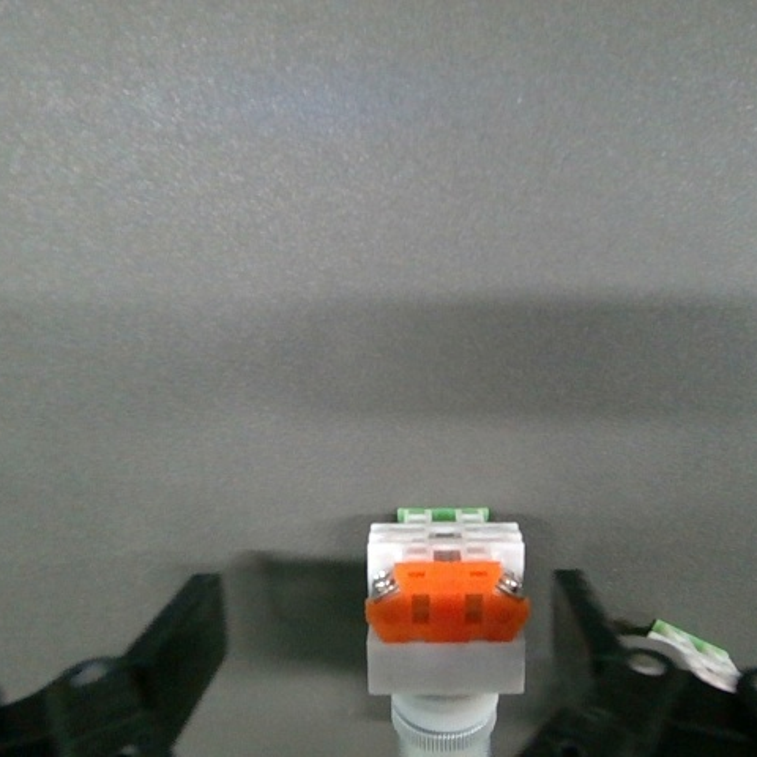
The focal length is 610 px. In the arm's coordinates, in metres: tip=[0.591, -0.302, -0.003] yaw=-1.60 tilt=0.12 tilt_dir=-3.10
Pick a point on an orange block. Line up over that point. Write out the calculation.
Orange block: at (447, 607)
Spot straight below the gripper: (390, 616)
Offset right in the image: about 0.014 m
Offset up in the image: about 0.017 m
Image right, in the arm's axes = (cos(yaw), sin(yaw)) = (cos(-1.60), sin(-1.60)) = (-0.029, -1.000)
Image up, in the arm's axes = (-sin(yaw), cos(yaw)) = (1.000, -0.029)
Move = offset right * image right + offset up * image up = 0.014 * (-0.029, -1.000) + 0.017 * (1.000, -0.029) = (0.017, -0.014) m
Target = tip + move = (0.591, -0.302) + (0.017, -0.014) = (0.608, -0.316) m
Length of the move = sqrt(0.017^2 + (-0.014)^2) = 0.022 m
Lined up already (within 0.02 m)? 0.022 >= 0.02, so no
